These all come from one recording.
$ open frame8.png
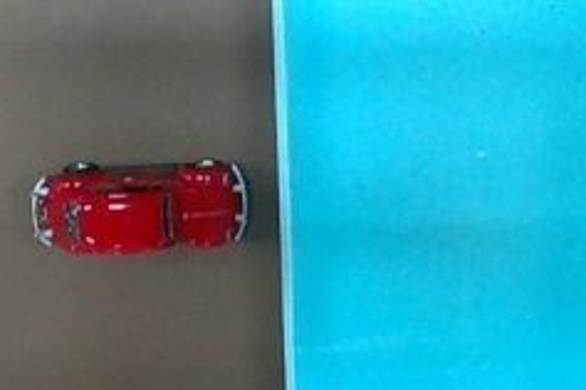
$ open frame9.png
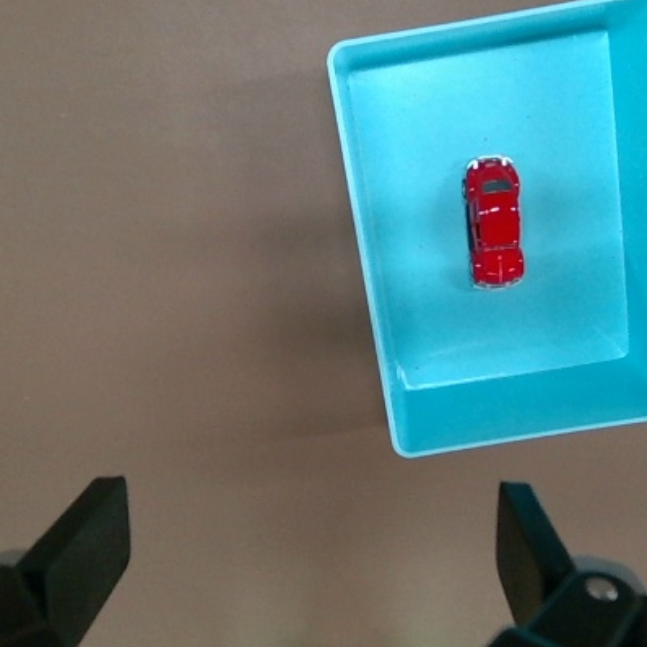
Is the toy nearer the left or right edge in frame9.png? right
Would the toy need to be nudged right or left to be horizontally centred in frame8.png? right
